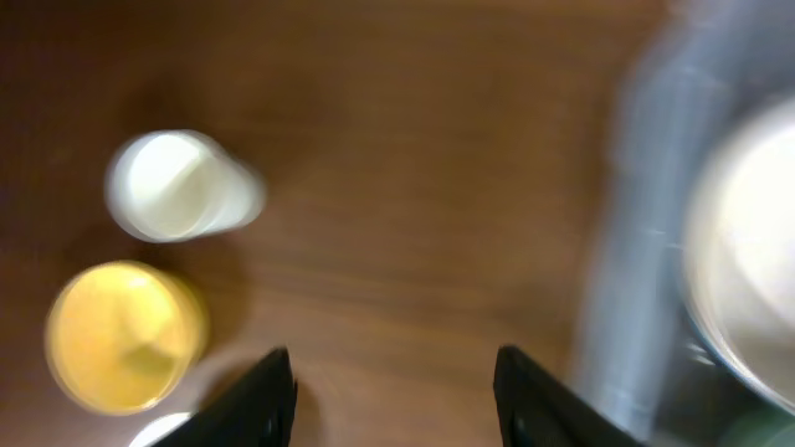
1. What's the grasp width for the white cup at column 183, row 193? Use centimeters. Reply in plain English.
In reality, the white cup at column 183, row 193 is 7.6cm wide.
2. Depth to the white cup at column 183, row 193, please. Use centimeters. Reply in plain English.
The picture puts the white cup at column 183, row 193 at a depth of 33.7cm.
